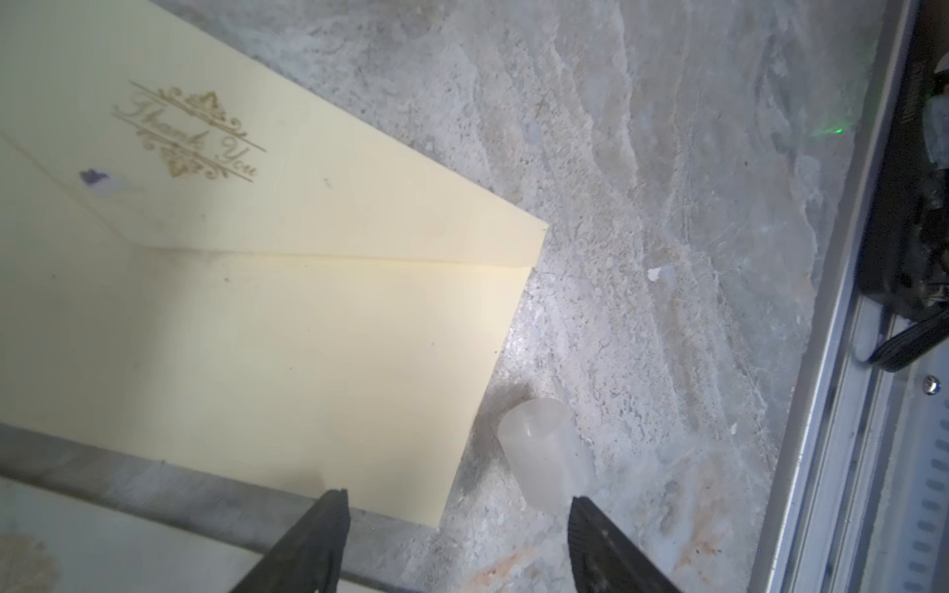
### Distance from the jaw tips to the envelope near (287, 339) along the approach axis?
a) 0.6 cm b) 0.3 cm c) 2.8 cm d) 1.3 cm
c

### Calculate the gripper-frame translation, excluding approach, that aligns the gripper with the envelope.
a) 5.2 cm left / 3.5 cm up b) 5.2 cm right / 3.5 cm down c) 5.2 cm right / 3.5 cm up d) 5.2 cm left / 3.5 cm down
a

